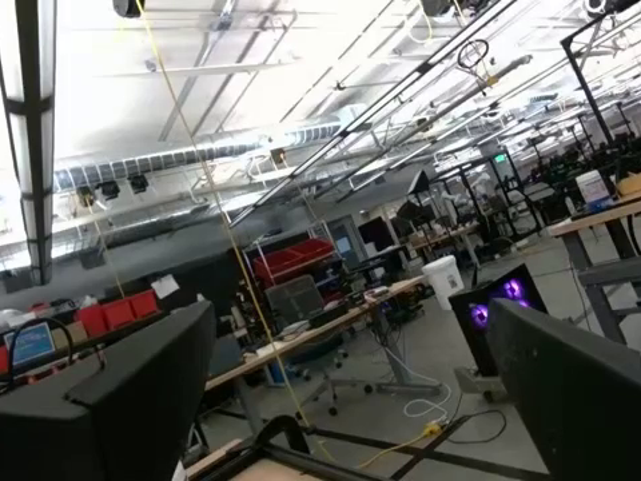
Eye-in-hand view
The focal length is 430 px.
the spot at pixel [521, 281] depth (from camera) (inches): 95.0
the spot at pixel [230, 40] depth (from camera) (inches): 123.5
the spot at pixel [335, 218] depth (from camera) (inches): 197.8
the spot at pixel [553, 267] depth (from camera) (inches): 154.4
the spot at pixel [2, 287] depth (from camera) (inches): 172.7
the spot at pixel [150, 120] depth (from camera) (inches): 143.4
